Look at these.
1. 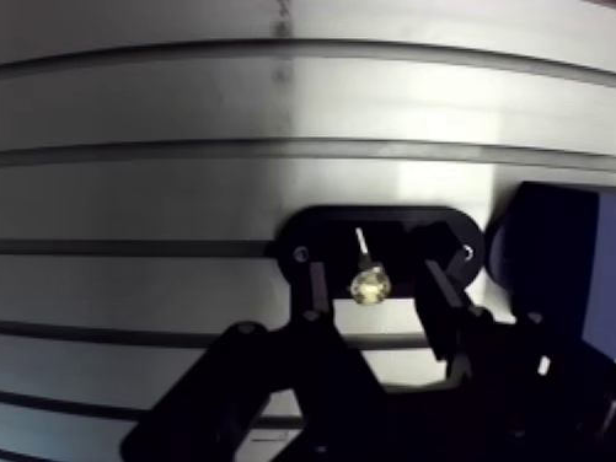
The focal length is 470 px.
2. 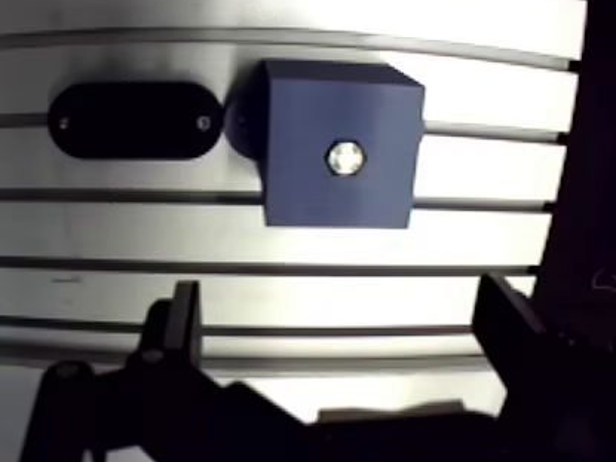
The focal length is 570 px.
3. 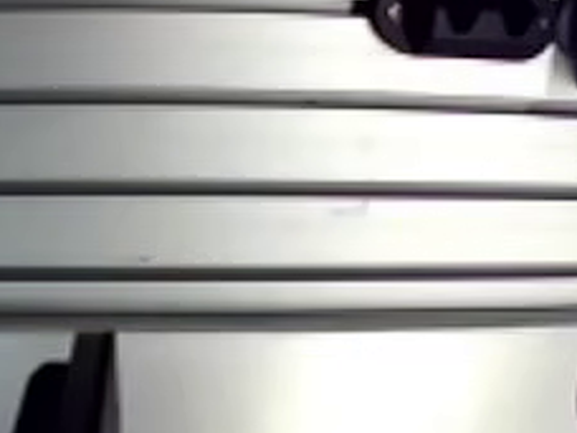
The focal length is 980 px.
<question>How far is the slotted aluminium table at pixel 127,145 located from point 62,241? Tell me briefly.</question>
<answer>roughly 6.5 cm</answer>
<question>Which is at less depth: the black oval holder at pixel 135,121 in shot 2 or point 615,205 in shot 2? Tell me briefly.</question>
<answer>The black oval holder at pixel 135,121 in shot 2, it seems.</answer>
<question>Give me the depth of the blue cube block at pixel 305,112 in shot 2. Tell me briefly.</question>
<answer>26.0 cm.</answer>
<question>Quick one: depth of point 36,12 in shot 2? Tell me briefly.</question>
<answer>The depth is 28.5 cm.</answer>
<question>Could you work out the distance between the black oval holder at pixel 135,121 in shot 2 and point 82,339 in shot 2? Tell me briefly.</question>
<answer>About 17.4 cm apart.</answer>
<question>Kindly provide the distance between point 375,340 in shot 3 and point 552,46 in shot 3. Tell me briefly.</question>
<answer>I get 19.6 cm.</answer>
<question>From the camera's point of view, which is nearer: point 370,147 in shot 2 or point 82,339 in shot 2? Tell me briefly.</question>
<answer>Point 370,147 in shot 2 is closest.</answer>
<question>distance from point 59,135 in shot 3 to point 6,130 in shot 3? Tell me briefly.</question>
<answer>I'd say 2.8 cm.</answer>
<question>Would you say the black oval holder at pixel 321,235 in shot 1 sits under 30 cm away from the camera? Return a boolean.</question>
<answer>true</answer>
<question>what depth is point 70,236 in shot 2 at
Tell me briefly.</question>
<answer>Around 34.8 cm.</answer>
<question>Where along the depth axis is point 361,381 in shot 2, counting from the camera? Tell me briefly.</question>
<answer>It's 41.2 cm away.</answer>
